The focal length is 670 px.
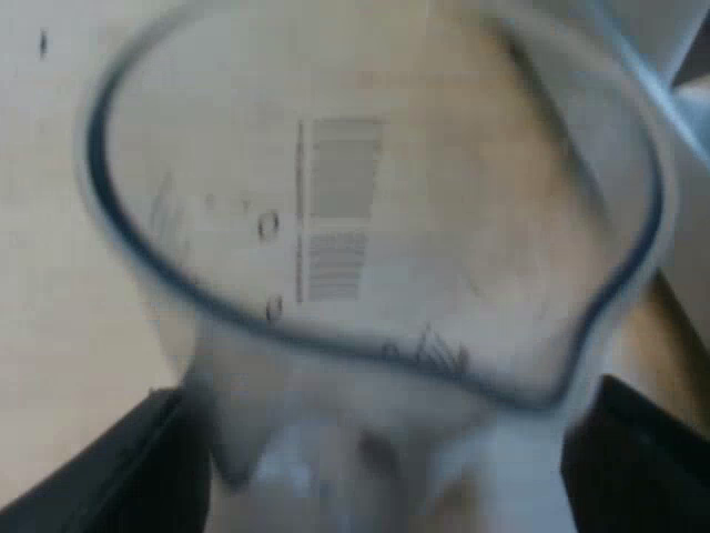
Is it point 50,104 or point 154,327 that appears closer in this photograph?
point 154,327

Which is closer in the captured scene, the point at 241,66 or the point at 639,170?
the point at 639,170

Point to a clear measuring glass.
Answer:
(367, 222)

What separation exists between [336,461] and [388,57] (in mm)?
163

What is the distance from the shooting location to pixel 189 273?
0.609 ft

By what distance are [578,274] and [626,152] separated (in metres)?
0.041

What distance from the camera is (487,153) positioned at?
0.744 feet

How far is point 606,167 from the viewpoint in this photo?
0.700 feet

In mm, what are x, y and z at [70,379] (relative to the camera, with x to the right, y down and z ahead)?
(-70, 23, 163)

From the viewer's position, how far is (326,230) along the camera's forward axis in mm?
201

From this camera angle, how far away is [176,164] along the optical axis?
0.692ft

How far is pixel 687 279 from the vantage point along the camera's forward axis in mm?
170

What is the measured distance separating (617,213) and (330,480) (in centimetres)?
12.0

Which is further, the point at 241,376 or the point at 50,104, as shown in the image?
the point at 50,104

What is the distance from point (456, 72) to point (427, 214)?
2.97 inches

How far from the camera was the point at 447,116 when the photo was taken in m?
0.238

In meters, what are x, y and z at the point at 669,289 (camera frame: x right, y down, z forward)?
(0.089, 0.002, 0.197)

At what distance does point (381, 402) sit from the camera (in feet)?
0.550
